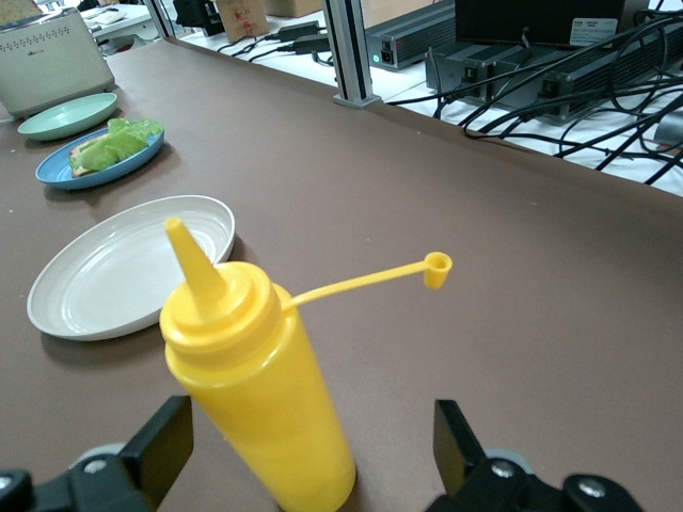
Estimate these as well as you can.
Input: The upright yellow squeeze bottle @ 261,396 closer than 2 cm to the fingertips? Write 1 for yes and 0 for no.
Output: 0
